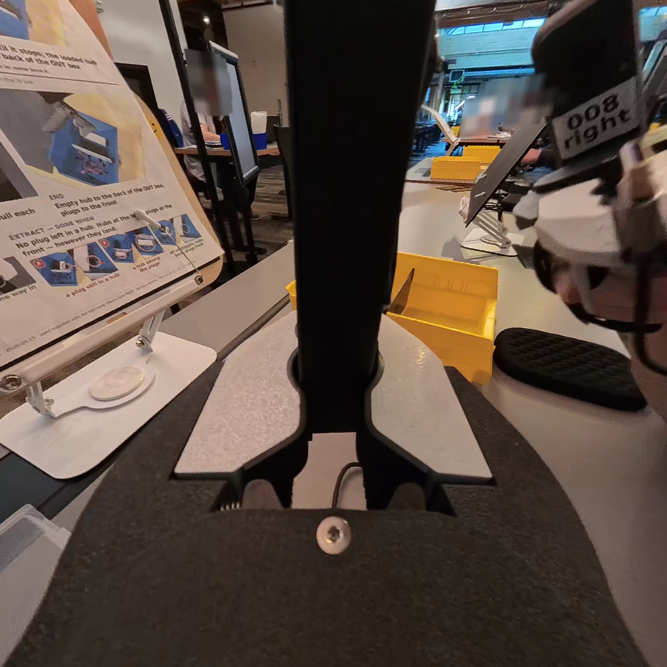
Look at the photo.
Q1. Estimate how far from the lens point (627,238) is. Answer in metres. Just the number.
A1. 0.097

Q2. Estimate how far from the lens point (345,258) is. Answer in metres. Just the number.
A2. 0.062

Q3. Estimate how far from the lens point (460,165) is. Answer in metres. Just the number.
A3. 1.736

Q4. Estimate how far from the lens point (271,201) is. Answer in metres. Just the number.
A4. 4.254

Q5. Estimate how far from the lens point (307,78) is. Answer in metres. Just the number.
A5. 0.044

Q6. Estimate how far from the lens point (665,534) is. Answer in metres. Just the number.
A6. 0.259

